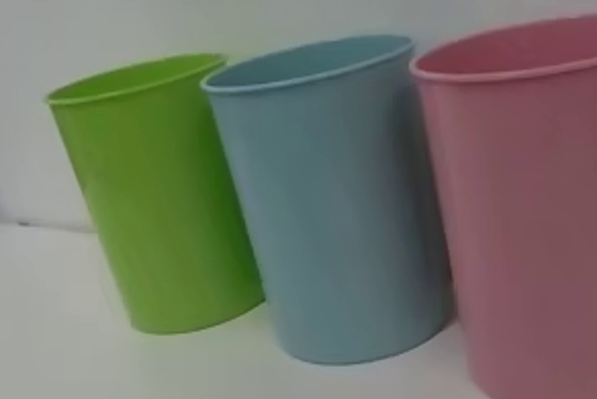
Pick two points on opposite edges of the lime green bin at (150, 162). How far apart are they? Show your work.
Physical size ≈ 26.3 cm
Opposite edges: (133, 67), (182, 330)
Size in pixels = √((182 - 133)² + (330 - 67)²) = 268 px
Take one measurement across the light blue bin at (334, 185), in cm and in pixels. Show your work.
Physical size ≈ 26.7 cm
Opposite edges: (304, 45), (355, 360)
Size in pixels = √((355 - 304)² + (360 - 45)²) = 319 px
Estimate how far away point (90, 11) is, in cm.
85.3
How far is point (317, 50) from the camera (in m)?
0.670
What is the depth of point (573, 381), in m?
0.505
